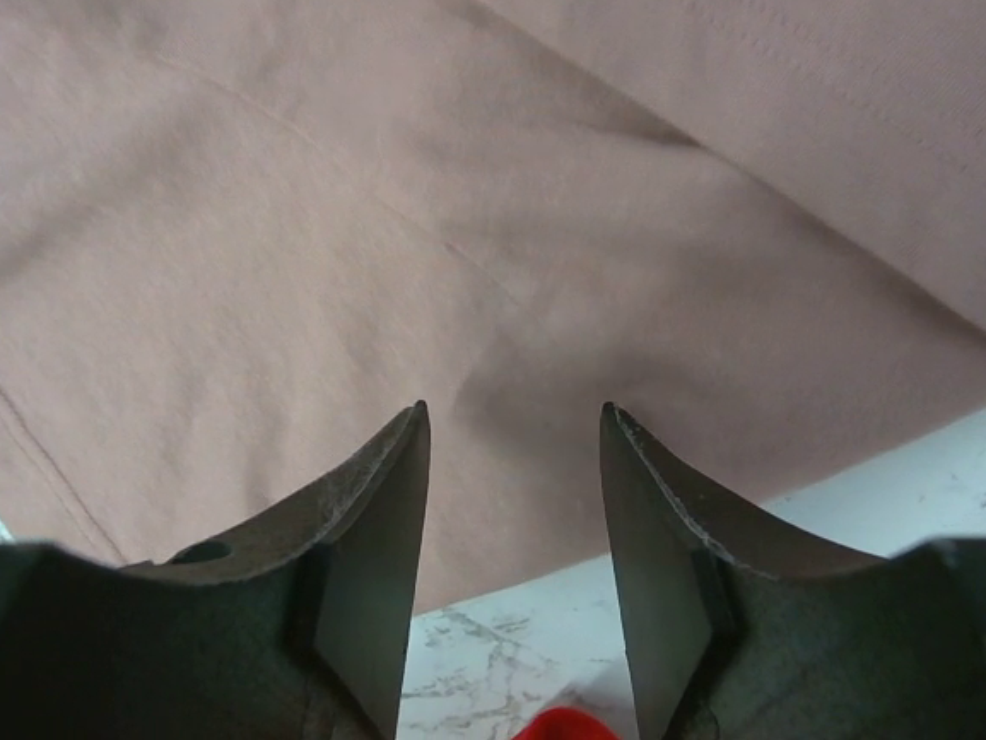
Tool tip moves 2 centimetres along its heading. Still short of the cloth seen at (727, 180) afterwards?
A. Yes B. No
A.
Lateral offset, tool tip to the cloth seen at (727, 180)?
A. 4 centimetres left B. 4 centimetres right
B.
